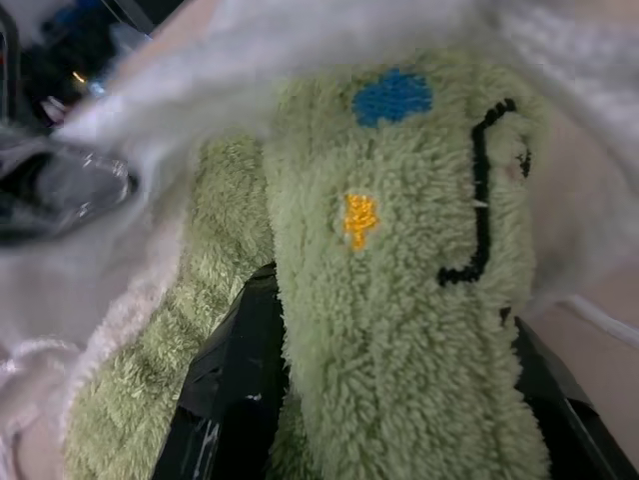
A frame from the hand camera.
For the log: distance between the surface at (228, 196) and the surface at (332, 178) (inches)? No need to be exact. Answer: 2
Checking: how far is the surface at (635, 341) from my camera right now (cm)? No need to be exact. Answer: 9
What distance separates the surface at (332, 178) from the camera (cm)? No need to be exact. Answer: 6
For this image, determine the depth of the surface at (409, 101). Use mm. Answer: 61
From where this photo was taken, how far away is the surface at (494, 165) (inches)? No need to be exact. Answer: 2
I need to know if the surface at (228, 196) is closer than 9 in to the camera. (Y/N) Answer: Y
